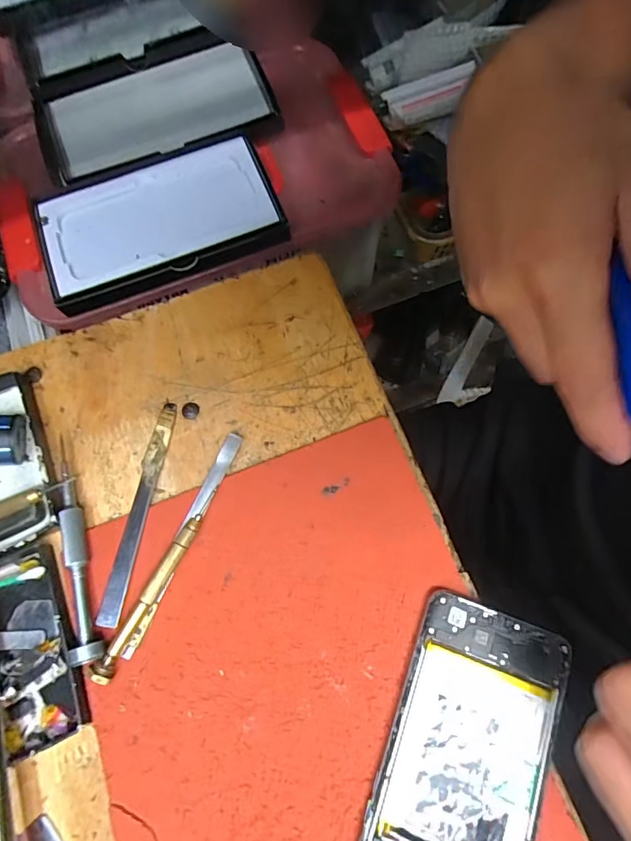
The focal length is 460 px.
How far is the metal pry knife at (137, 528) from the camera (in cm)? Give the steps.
Edge pixels: (171, 402), (105, 629)
Real size across the line of sight: about 13.7 cm
Size in the image = sqrt((171 - 105)^2 + (629 - 402)^2) = 236 px
Depth = focal length * real size / size in the image = 460 * 13.7 / 236 = 26.7 cm
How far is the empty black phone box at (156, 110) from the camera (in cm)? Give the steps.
Edge pixels: (37, 135), (264, 74)
Real size across the line of sight: about 19.2 cm
Size in the image = sqrt((264 - 37)^2 + (135 - 74)^2) = 235 px
Depth = focal length * real size / size in the image = 460 * 19.2 / 235 = 37.6 cm
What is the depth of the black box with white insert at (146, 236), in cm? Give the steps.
Edge pixels: (45, 264), (271, 184)
Real size across the line of sight: about 17.9 cm
Size in the image = sqrt((271 - 45)^2 + (264 - 184)^2) = 240 px
Depth = focal length * real size / size in the image = 460 * 17.9 / 240 = 34.3 cm
